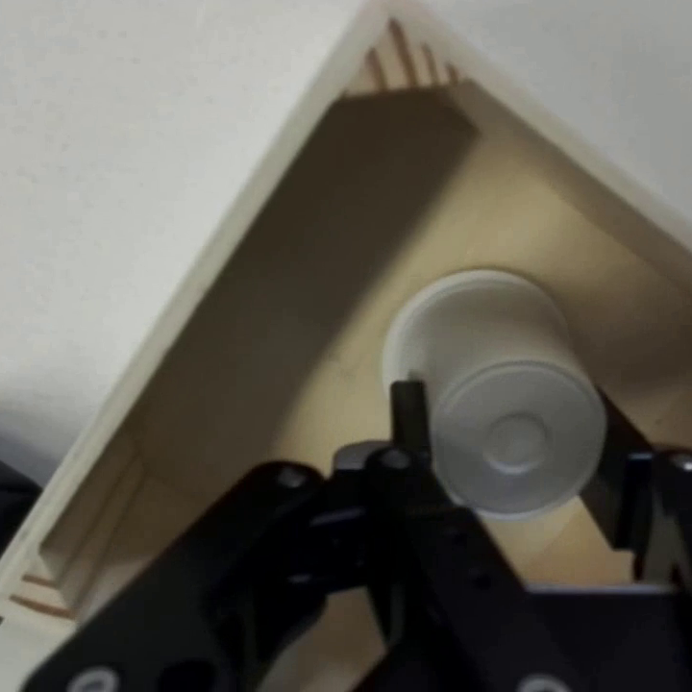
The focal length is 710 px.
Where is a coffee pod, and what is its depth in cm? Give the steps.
Location: (481, 322)
Endpoints: (434, 283), (563, 504)
Apparent span = sqrt((563 - 434)**2 + (504 - 283)**2) = 256 px
Real span ~ 6.4 cm
Distance from the camera = focal length * real span / apparent span = 710 * 6.4 / 256 = 17.8 cm
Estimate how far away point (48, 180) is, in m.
0.168
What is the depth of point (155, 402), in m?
0.188
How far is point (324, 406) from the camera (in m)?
0.193
